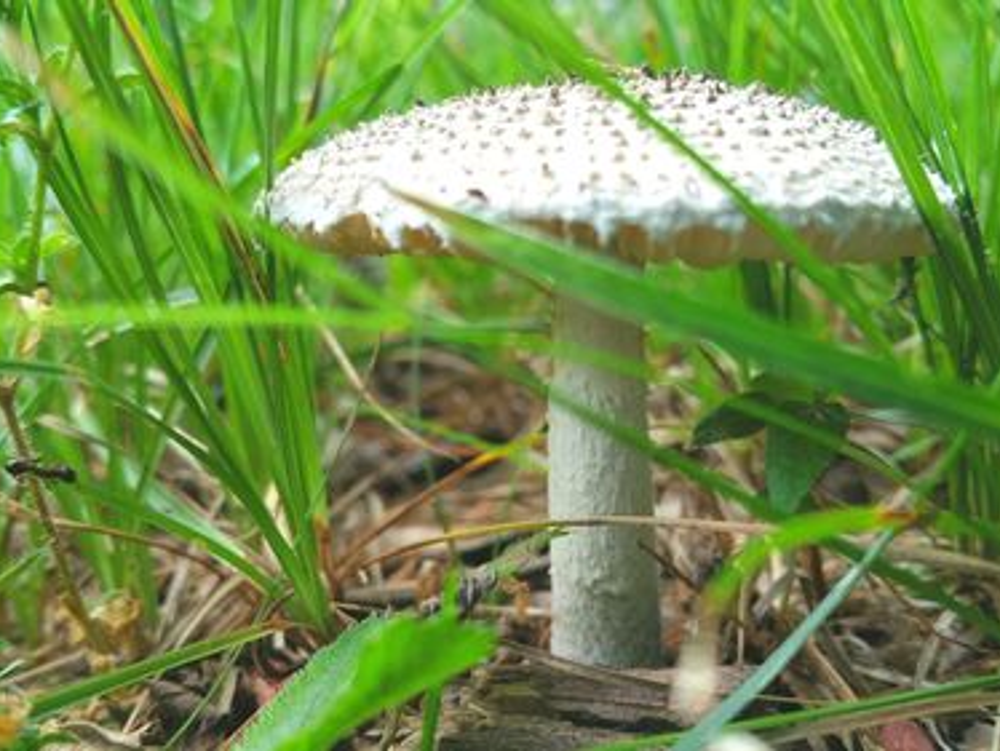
1. the depth at the blurred grass blade seen at (x=140, y=672)? Use millimetres. Number only.
265
2. I wonder if pixel (x=659, y=180) is further away from the camera than the mushroom stem seen at (x=600, y=490). Yes or no?
no
3. Please report the distance between the lens and pixel (x=581, y=554). Use millimetres. Number only.
317
4. Can you estimate how far the white mushroom cap seen at (x=605, y=175) is from the mushroom stem seen at (x=600, y=490)? Use millimetres. Number only.
76
5. Estimate how far from the lens pixel (x=354, y=204) is. Use millimetres. Number only.
264
